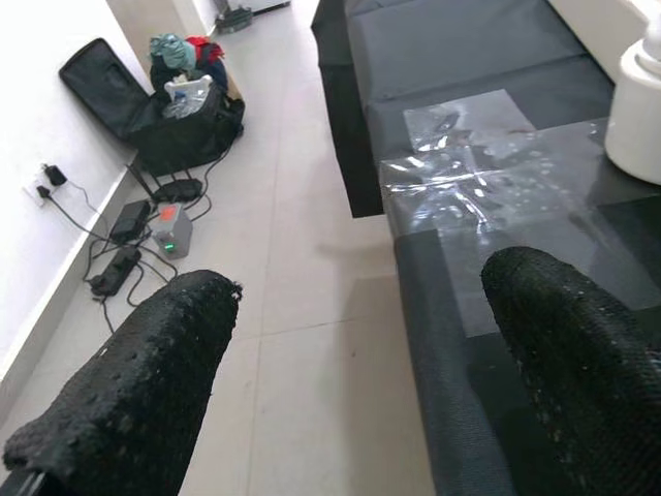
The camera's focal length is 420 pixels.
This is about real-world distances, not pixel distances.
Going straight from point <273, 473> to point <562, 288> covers ninety centimetres.
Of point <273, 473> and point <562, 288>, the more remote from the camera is point <273, 473>.
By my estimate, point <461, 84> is twenty-six centimetres from the camera.
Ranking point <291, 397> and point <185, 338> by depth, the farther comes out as point <291, 397>.
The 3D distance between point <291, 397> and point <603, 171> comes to eighty-eight centimetres.
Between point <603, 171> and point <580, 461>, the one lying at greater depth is point <603, 171>.
